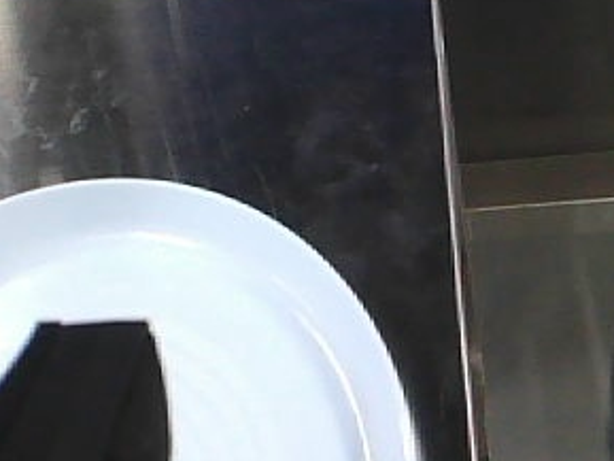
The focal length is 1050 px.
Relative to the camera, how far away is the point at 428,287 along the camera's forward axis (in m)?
0.312

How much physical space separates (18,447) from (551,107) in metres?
0.762

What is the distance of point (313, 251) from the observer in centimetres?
29.9

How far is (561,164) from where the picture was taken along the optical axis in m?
0.763

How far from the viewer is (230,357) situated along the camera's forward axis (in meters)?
0.313

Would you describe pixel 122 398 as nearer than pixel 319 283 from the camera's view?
Yes

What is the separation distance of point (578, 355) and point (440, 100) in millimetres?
814

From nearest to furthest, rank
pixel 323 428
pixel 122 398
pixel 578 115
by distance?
1. pixel 122 398
2. pixel 323 428
3. pixel 578 115

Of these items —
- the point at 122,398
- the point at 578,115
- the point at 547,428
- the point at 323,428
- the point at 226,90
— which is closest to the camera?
the point at 122,398

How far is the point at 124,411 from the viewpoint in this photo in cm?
9.7

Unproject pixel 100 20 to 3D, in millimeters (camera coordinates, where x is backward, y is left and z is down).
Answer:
(-381, 75, -76)

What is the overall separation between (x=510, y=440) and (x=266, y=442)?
2.690 feet

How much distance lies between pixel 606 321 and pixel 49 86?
852 millimetres

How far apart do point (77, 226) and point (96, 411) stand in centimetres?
24.1

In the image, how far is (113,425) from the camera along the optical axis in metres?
0.094

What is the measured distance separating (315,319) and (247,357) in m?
0.024

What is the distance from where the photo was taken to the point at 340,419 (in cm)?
29.6

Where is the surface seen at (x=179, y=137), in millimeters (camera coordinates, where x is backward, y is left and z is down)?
(-353, 42, -31)

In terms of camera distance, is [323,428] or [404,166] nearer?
[323,428]

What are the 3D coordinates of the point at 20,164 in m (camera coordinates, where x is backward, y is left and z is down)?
(-0.360, 0.095, -0.023)

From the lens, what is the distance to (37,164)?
0.358 metres

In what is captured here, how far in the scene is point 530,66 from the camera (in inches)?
32.86

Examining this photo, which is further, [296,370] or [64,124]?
[64,124]
